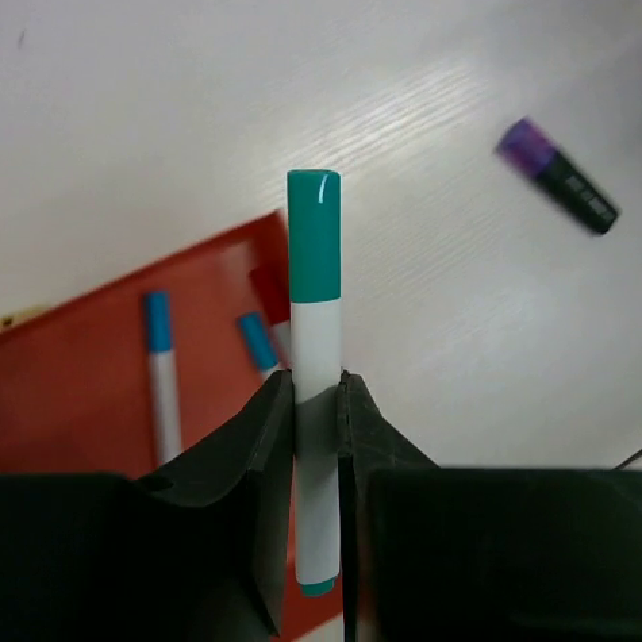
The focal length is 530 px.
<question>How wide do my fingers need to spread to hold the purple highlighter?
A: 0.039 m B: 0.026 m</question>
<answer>B: 0.026 m</answer>
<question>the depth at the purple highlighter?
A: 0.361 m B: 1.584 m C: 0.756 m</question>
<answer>A: 0.361 m</answer>
